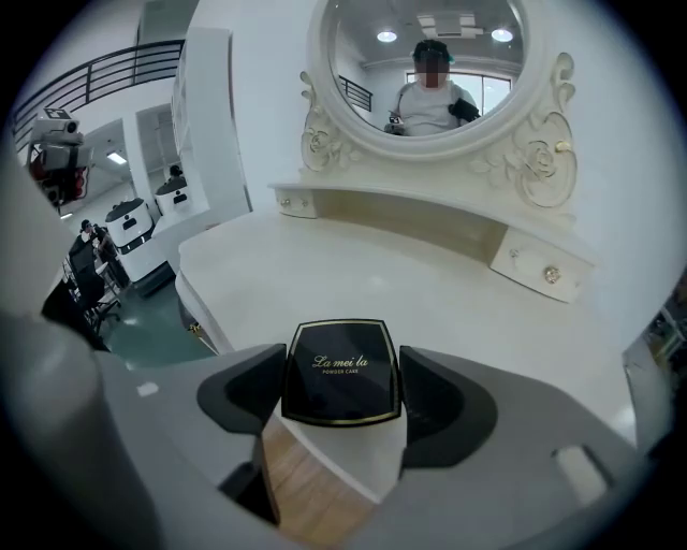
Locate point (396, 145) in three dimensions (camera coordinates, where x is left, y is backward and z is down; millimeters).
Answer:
(-114, -287, -267)

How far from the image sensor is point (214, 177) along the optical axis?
720 mm

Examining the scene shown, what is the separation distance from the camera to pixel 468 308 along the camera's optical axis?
0.162m

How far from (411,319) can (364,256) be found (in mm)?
130

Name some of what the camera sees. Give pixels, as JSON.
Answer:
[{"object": "small knobbed drawer", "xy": [541, 273]}, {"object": "black square compact", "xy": [339, 372]}, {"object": "oval mirror", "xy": [429, 64]}]

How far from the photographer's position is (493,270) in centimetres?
21.0

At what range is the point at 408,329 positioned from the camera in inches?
6.01

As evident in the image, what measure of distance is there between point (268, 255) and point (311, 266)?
98 mm

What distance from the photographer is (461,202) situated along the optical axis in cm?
19.8

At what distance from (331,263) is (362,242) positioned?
0.084 m

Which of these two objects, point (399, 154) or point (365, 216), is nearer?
point (399, 154)

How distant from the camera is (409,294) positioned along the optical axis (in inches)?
7.41

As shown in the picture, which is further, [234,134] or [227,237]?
[234,134]

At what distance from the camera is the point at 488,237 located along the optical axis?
25.3 centimetres

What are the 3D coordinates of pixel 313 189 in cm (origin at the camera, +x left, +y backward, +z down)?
(6.9, -36.0, -19.4)

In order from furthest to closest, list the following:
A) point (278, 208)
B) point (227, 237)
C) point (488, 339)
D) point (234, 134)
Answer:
point (234, 134) → point (278, 208) → point (227, 237) → point (488, 339)

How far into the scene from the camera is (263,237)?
342mm

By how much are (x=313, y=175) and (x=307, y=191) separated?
12.8 cm
